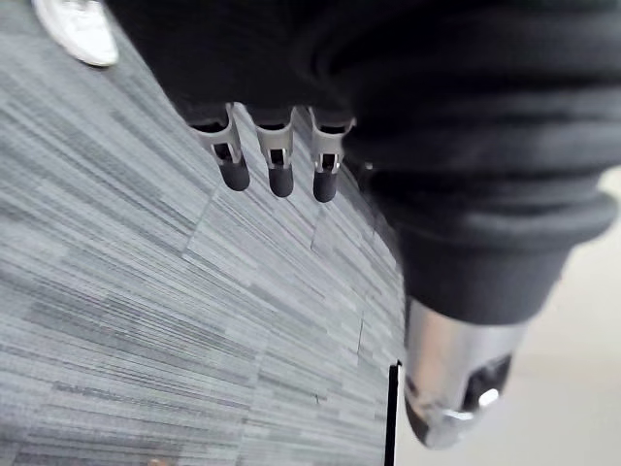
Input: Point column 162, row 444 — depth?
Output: 59.5 centimeters
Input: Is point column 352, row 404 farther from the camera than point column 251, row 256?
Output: Yes
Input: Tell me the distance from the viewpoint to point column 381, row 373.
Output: 142.0 centimeters
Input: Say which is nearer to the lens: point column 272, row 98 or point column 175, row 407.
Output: Point column 272, row 98
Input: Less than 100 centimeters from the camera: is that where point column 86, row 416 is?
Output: Yes
